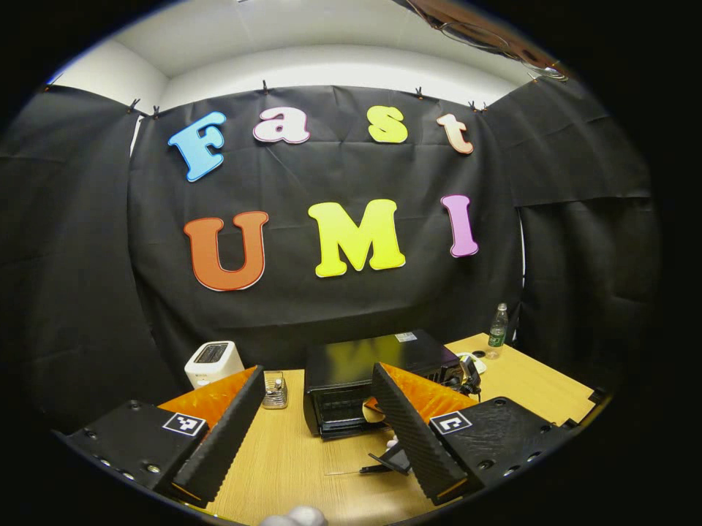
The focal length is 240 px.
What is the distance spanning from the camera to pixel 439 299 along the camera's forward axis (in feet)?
2.811

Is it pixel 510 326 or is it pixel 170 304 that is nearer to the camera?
pixel 170 304

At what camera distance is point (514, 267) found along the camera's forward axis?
940 millimetres

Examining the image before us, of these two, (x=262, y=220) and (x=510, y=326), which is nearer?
(x=262, y=220)

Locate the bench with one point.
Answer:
(287,460)

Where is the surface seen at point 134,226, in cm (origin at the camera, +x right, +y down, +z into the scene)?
(-75.2, -15.7, 54.7)

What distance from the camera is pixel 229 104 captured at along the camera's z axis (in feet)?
2.116

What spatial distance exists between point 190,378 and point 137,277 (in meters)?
0.488

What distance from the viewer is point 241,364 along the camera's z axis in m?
0.586

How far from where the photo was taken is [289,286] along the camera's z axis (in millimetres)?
734

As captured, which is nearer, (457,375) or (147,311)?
(457,375)

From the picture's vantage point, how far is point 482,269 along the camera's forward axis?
90.6 centimetres

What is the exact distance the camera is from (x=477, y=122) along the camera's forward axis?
870 millimetres

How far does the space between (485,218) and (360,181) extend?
0.594 metres

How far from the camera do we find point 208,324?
0.662 meters

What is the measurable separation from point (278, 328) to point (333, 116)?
931mm

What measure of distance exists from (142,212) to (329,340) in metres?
0.858

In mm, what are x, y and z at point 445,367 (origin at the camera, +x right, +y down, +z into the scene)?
(185, 218, 373)
